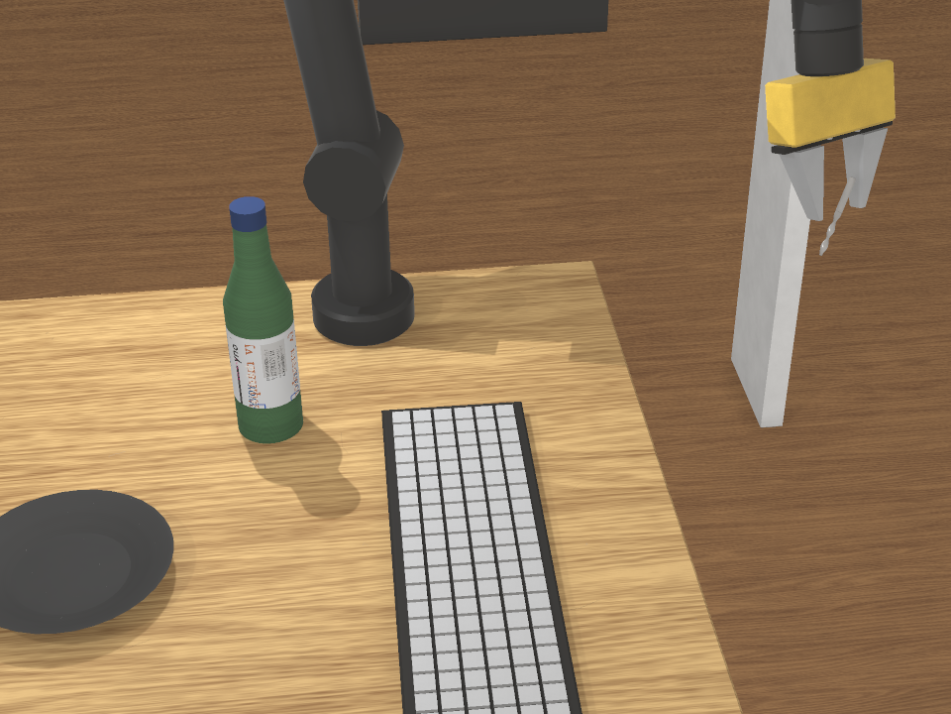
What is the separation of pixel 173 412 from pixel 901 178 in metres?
2.628

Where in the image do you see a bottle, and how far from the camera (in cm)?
(261,332), 132.6 cm

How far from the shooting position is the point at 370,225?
4.807ft

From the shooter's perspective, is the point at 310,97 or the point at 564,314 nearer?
the point at 310,97

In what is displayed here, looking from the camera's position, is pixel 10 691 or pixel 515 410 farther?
pixel 515 410

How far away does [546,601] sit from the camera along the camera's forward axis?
120.5 cm

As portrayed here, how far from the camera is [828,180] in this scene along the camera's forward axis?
12.009 feet

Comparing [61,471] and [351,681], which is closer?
[351,681]

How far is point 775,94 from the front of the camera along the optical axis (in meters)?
1.339

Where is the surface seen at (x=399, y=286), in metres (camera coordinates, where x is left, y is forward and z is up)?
(0.076, 1.545, 0.071)

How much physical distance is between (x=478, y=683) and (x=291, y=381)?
36.4 centimetres

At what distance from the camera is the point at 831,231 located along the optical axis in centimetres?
140.3

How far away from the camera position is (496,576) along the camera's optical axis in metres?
1.228

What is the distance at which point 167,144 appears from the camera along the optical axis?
3.844 meters

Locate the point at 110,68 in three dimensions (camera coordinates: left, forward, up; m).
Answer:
(1.000, 4.209, 0.789)

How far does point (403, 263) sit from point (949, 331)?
3.812 ft

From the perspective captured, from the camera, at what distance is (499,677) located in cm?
114.0

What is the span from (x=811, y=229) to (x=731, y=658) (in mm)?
1359
